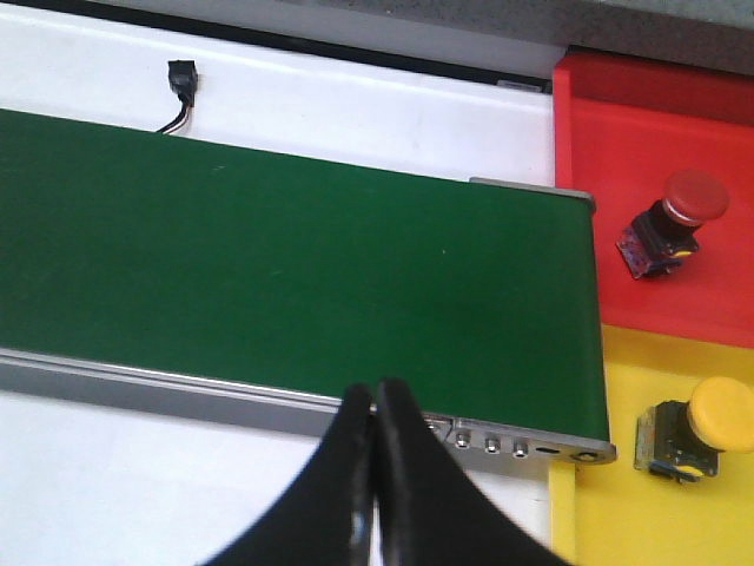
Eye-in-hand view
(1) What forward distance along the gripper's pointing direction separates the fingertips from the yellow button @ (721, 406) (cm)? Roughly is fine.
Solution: approximately 15 cm
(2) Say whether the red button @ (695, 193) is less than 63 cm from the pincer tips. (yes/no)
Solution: yes
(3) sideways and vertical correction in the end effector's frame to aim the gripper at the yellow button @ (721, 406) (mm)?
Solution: right: 166 mm, down: 92 mm
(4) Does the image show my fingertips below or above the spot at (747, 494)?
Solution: above
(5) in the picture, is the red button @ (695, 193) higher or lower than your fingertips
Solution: higher
